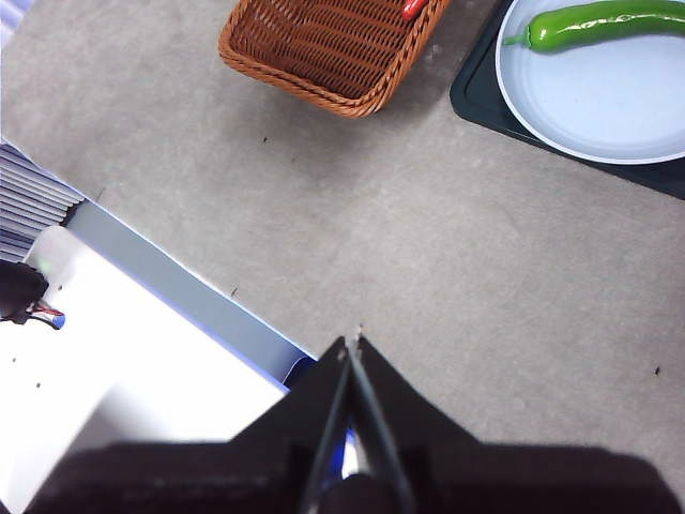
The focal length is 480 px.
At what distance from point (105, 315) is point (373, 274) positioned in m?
0.332

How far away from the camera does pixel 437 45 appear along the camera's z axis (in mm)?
451

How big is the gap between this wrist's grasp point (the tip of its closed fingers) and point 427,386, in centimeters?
27.0

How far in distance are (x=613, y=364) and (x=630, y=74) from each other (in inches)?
8.87

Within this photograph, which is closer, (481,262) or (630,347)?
(630,347)

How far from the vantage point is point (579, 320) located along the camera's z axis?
0.353 metres

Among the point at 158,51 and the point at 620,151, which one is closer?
the point at 620,151

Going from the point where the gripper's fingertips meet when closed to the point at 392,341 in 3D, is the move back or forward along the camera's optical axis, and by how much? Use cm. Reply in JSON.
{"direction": "forward", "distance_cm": 27.1}

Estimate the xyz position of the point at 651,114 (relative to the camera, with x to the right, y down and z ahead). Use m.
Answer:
(0.228, -0.107, 0.368)

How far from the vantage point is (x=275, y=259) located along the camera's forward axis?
1.479 feet

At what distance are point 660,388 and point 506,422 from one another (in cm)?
10.4

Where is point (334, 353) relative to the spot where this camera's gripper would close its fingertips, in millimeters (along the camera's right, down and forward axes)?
(-5, -6, -8)

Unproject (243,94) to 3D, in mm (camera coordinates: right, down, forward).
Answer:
(-114, -171, 515)

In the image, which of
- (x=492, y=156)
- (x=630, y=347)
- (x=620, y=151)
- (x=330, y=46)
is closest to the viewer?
(x=630, y=347)

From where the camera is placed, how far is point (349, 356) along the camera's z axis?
0.115m

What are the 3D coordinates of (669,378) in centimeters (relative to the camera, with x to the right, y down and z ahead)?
(21.4, 8.3, 32.6)

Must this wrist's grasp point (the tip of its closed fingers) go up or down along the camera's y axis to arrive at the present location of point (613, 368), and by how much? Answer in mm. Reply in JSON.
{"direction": "down", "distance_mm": 49}

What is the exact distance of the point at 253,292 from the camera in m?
0.450

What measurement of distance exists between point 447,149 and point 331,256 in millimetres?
139

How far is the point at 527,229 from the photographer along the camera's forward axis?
0.381 metres

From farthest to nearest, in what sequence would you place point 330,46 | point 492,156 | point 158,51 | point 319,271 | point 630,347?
point 158,51 → point 330,46 → point 319,271 → point 492,156 → point 630,347

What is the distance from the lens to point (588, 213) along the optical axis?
37.0 centimetres

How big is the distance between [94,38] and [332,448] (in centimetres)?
69.6

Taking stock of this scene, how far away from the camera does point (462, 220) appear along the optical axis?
40.1 centimetres

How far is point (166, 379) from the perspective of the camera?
501 millimetres

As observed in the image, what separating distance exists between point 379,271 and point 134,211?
0.287 m
